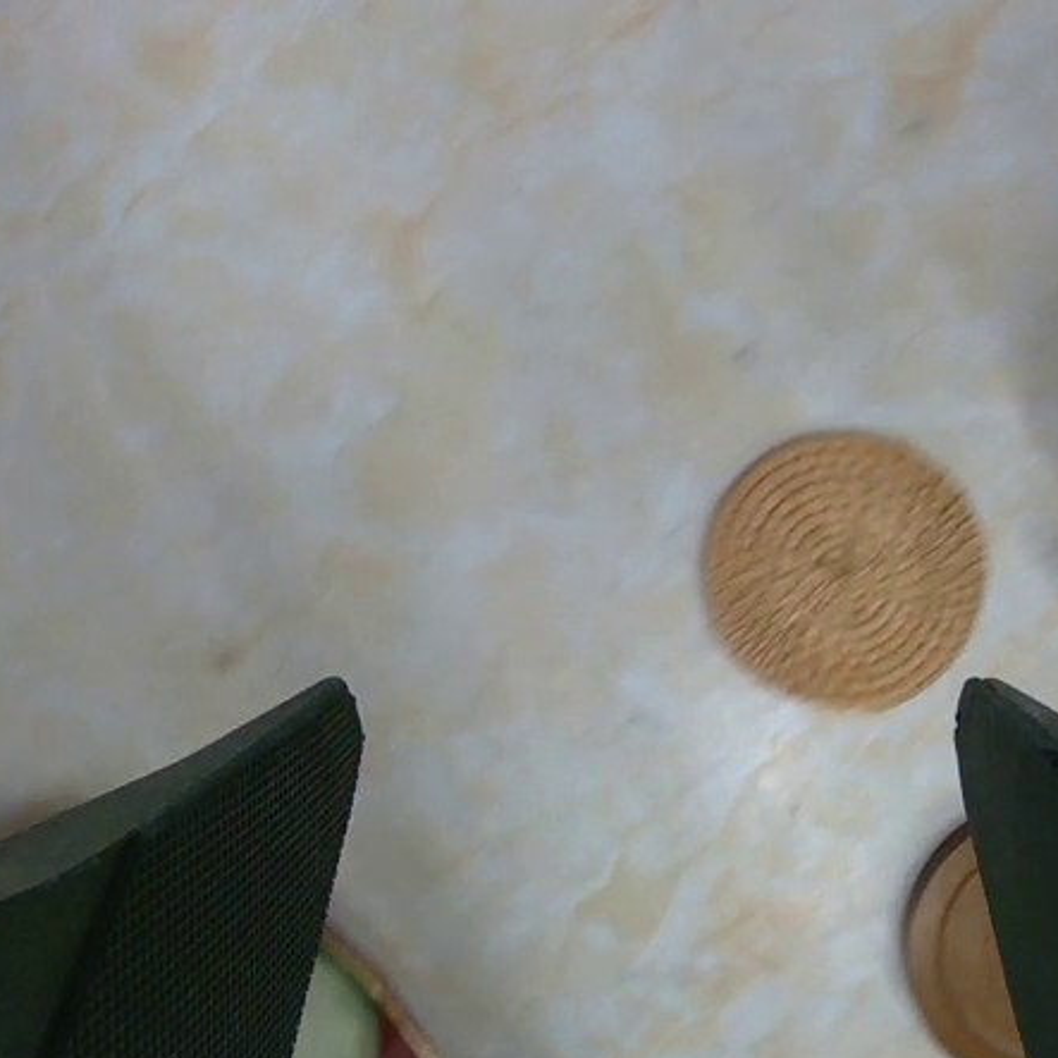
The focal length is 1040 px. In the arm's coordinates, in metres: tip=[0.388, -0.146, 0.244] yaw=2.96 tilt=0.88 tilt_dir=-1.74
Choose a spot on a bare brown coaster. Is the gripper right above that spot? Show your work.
Bare brown coaster: at (846, 543)
Spot straight below the gripper: (667, 631)
Error right in the picture ≈ 0.063 m
Error up in the picture ≈ 0.031 m
Picture right, in the arm's axes = (cos(yaw), sin(yaw)) = (cos(2.96), sin(2.96)) = (-0.984, 0.181)
Picture up, in the arm's axes = (-sin(yaw), cos(yaw)) = (-0.181, -0.984)
Move = error right × picture right + error up × picture up = 0.063 × (-0.984, 0.181) + 0.031 × (-0.181, -0.984) = (-0.068, -0.019) m
New position = tip + move = (0.388, -0.146) + (-0.068, -0.019) = (0.320, -0.165) m
Length of the move = √((-0.068)² + (-0.019)²) = 0.071 m
Lined up (within 0.02 m)? 0.071 ≥ 0.02, so no
